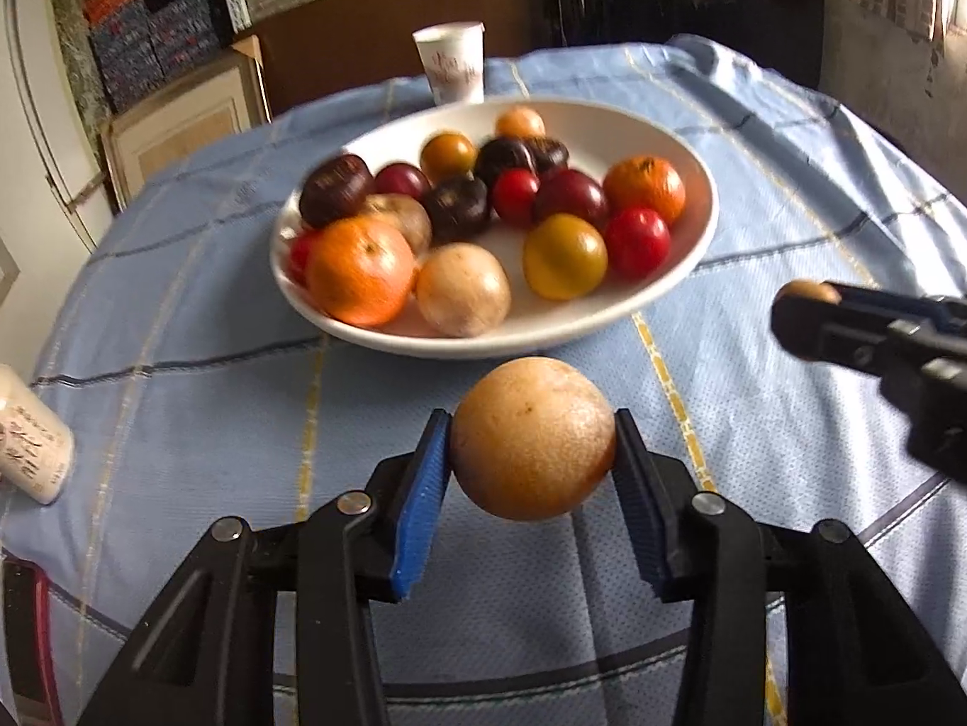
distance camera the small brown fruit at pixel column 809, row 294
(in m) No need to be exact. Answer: Maybe 0.11 m.
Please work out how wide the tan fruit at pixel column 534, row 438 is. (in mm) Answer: Maybe 45 mm.
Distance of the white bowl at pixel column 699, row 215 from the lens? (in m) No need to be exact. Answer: About 0.21 m.
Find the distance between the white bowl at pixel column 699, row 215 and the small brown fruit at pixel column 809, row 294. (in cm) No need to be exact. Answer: Somewhere around 10 cm.
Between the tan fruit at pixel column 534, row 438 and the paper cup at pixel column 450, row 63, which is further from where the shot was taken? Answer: Farther: the paper cup
